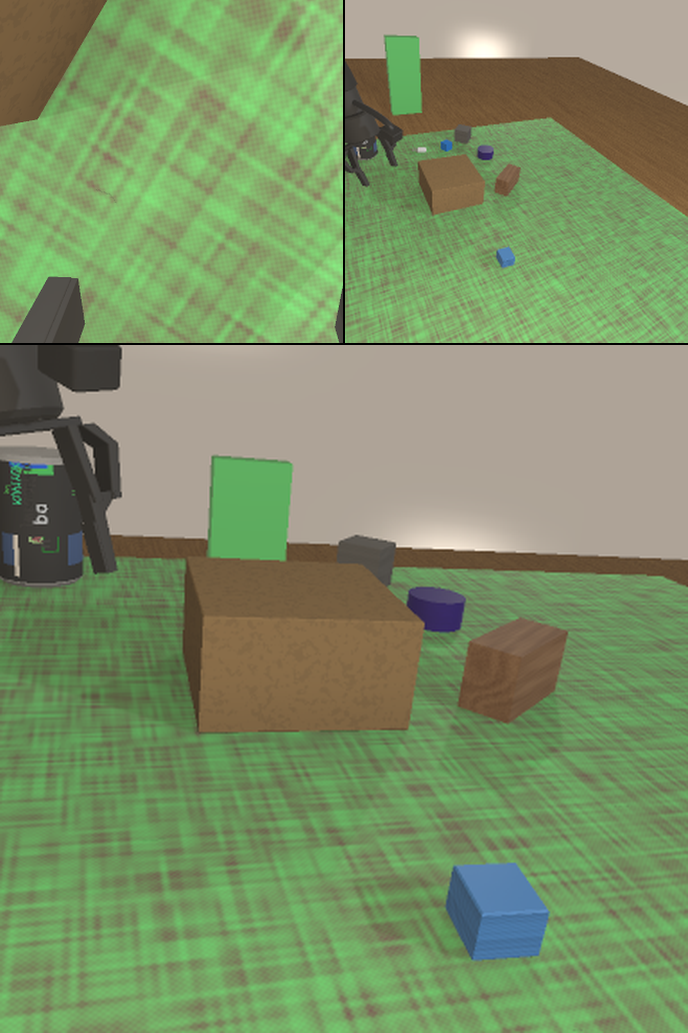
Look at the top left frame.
Of point (139, 95) and point (13, 49), the one in front from the camera's view is point (13, 49).
From the look of it, point (89, 9) is 6.8 inches from the camera.
Going straight from point (13, 49) to point (238, 200) covers 3.7 inches.
Looking through the camera, point (317, 194) is about 7.0 inches away.
